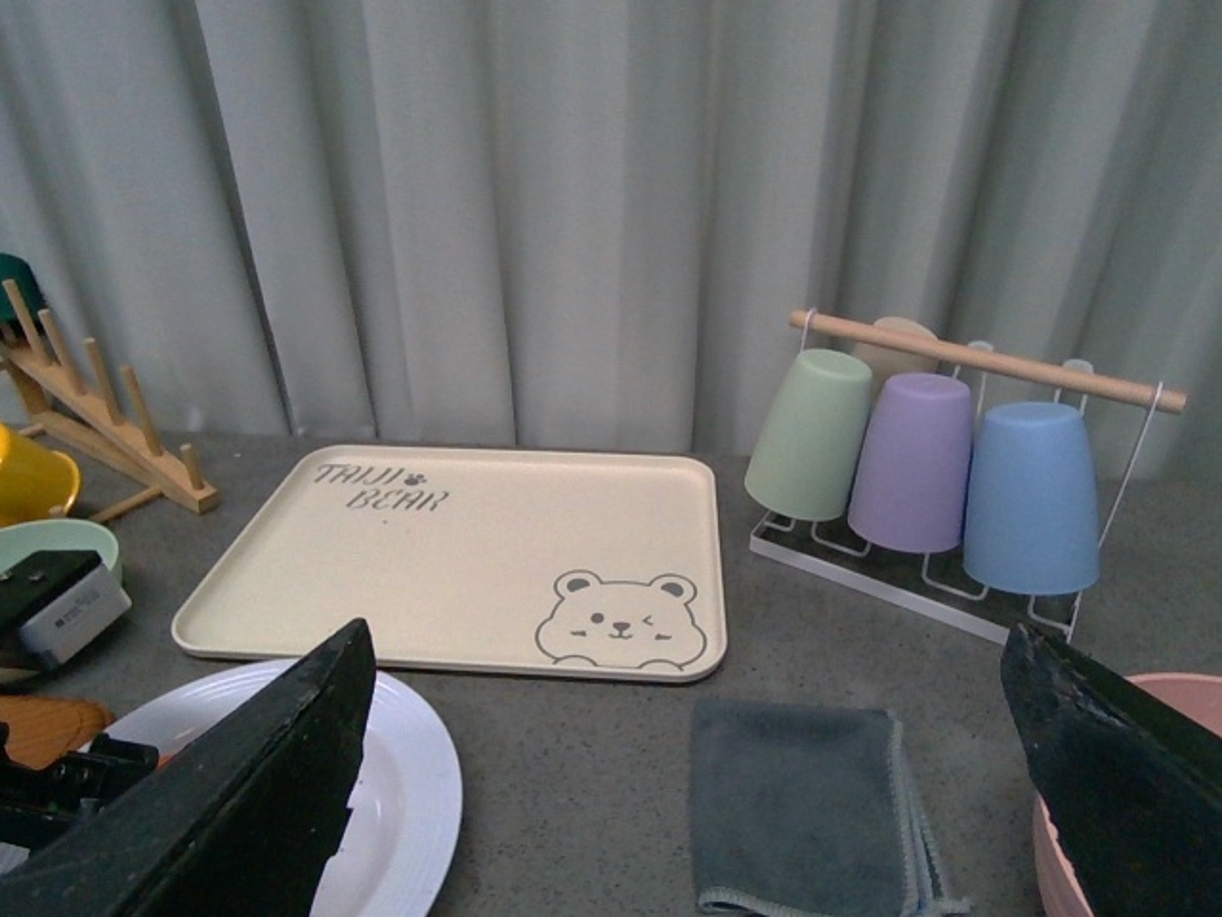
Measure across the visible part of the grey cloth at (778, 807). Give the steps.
Actual size ≈ 12.0 cm
Edges: (692, 807), (921, 807)
Size in pixels = 921 - 692 = 229 px
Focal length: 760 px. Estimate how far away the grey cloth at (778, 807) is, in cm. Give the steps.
Depth = focal length * actual size / size in pixels = 760 * 12.0 / 229 = 39.8 cm
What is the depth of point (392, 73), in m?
0.569
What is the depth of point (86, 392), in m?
0.706
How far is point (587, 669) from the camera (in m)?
0.484
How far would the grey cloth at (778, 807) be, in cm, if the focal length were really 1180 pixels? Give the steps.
Depth = focal length * actual size / size in pixels = 1180 * 12.0 / 229 = 61.8 cm
